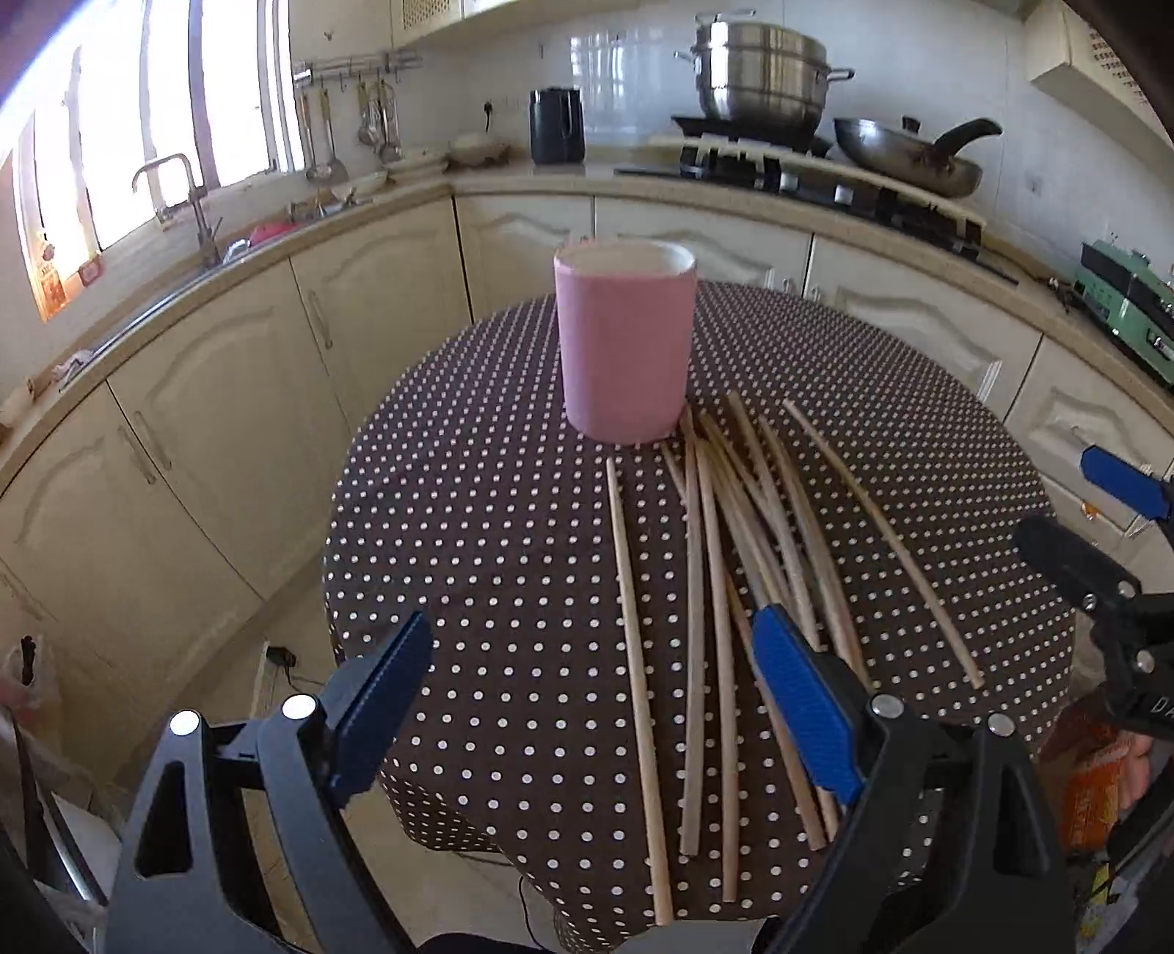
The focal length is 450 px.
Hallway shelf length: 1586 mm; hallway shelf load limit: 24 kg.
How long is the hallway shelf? 1586 mm
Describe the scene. A kitchen with cream cabinets running along the walls surrounds a round table with a dotted cover. A pink container and a number of thin wooden sticks sit on the table. Cookware rests on the stove behind, and a bright window is on the left.
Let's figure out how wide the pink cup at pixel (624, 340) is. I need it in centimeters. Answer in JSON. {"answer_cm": 8.1}
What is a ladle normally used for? Serving soup or liquids
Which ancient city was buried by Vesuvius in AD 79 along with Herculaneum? Pompeii
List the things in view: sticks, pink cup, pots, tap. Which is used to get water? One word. Tap
